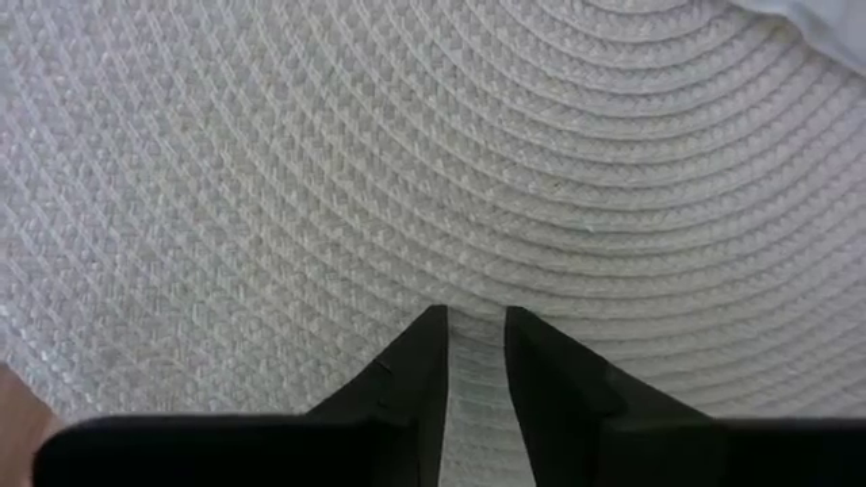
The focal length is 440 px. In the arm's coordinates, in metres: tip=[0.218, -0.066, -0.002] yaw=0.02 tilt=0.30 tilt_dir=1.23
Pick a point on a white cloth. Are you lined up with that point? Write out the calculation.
White cloth: at (302, 168)
Going straight down, the gripper lands at: (475, 321)
Offset right in the picture: about -0.042 m
Offset up in the picture: about 0.039 m
Picture right, in the arm's axes = (cos(yaw), sin(yaw)) = (cos(0.02), sin(0.02)) = (1.000, 0.020)
Picture up, in the arm's axes = (-sin(yaw), cos(yaw)) = (-0.020, 1.000)
Move = offset right * picture right + offset up * picture up = -0.042 * (1.000, 0.020) + 0.039 * (-0.020, 1.000) = (-0.043, 0.038) m
New position = tip + move = (0.218, -0.066) + (-0.043, 0.038) = (0.175, -0.028) m
Distance to move = sqrt((-0.043)^2 + 0.038^2) = 0.057 m
Lined up (within 0.02 m)? 0.057 >= 0.02, so no
